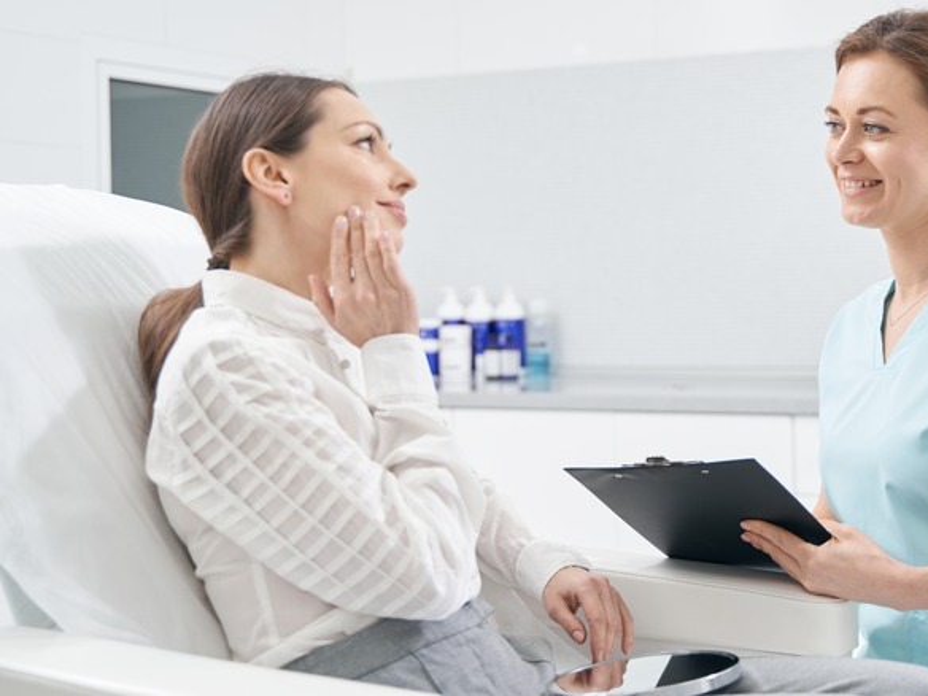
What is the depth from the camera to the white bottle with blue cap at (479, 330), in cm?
321.9
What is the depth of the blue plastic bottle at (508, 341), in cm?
319.7
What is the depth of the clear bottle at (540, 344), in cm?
325.6
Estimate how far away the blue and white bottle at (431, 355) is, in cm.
321.7
